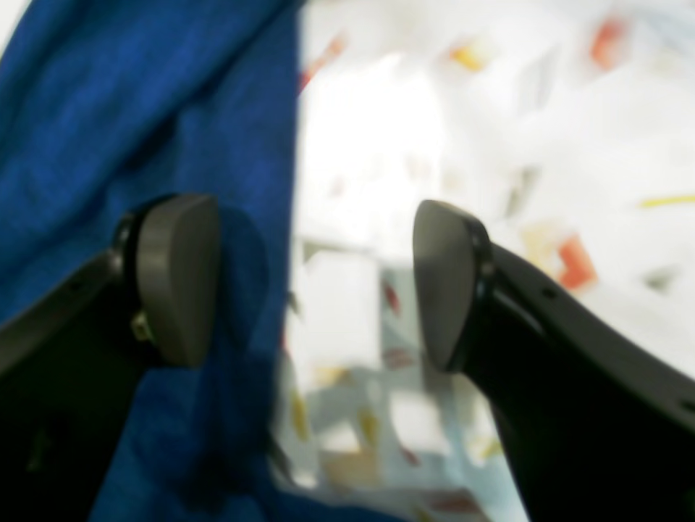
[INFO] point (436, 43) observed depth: 4.5 in
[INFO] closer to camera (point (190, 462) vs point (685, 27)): point (685, 27)
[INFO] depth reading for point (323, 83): 4.7 in
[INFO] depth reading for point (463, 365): 3.4 in
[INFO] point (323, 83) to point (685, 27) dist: 3.6 in
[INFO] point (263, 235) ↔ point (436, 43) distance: 3.0 in
